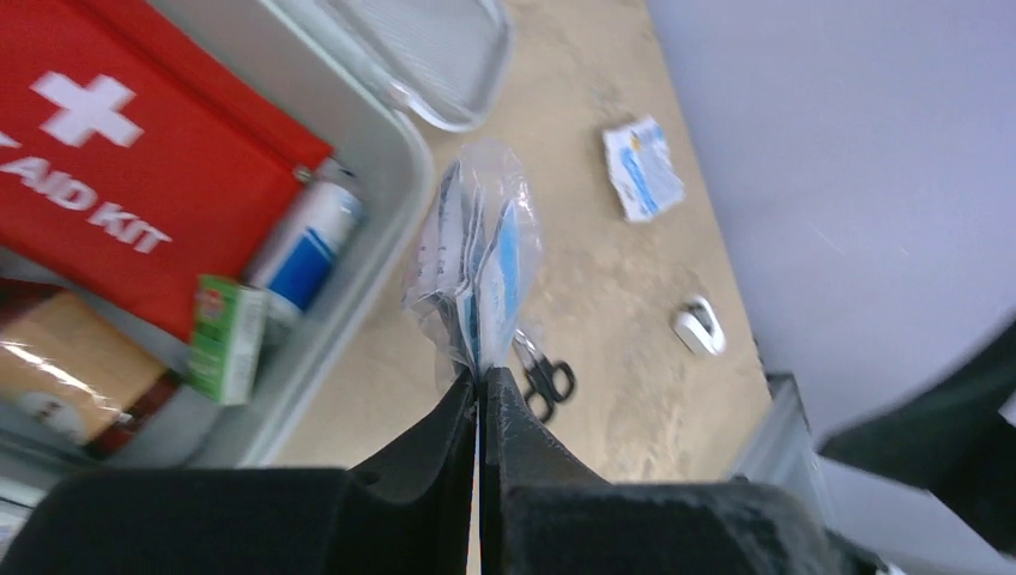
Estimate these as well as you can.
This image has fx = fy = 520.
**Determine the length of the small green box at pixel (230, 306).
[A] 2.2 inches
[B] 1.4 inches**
[A]

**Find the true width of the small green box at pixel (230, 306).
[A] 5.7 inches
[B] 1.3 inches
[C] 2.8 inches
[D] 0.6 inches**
[B]

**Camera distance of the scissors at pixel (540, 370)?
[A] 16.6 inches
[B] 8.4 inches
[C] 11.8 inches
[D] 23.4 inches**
[A]

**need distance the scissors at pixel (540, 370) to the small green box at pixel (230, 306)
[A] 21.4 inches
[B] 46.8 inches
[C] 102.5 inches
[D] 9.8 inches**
[D]

